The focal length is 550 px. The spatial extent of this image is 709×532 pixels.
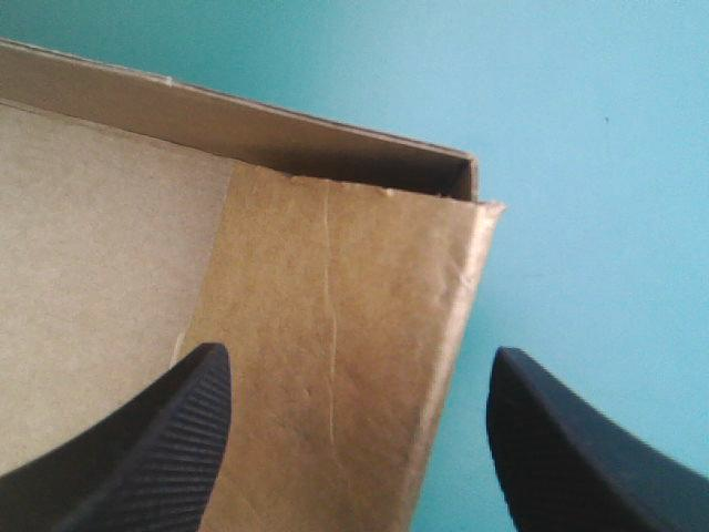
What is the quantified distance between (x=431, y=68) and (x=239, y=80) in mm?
77

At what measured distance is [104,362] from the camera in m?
0.22

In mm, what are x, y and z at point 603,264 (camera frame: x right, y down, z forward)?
(95, 9, 210)

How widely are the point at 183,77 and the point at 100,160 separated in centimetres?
4.7

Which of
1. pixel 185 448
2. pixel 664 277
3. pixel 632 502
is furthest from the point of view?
pixel 664 277

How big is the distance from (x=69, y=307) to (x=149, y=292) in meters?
0.03

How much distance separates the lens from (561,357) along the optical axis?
21.1 centimetres

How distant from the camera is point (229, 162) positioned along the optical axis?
218 mm

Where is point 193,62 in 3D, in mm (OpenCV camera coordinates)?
(-65, -73, 225)

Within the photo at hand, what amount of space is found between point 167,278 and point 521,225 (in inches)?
5.54

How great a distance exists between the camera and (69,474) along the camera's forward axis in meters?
0.07

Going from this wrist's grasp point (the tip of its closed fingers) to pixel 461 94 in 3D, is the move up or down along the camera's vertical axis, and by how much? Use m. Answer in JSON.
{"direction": "up", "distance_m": 0.089}

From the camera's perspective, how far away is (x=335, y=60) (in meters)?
0.22

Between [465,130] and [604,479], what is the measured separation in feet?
0.53

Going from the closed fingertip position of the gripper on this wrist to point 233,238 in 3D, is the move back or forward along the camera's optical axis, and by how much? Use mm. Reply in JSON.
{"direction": "forward", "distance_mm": 82}

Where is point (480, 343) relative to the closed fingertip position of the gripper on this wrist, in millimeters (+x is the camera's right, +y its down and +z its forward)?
(48, 8, 91)

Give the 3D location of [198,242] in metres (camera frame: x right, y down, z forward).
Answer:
(-0.062, 0.001, 0.219)

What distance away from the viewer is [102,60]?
229mm

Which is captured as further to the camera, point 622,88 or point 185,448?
point 622,88

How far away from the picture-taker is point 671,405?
207 millimetres

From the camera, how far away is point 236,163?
0.22 metres

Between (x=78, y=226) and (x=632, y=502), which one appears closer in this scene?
(x=632, y=502)

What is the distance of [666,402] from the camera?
20.8 centimetres

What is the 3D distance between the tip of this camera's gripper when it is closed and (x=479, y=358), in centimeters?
10.3

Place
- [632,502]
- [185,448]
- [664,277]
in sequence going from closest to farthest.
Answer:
[632,502] < [185,448] < [664,277]

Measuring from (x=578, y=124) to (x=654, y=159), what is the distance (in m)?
0.03

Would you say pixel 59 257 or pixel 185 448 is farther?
pixel 59 257
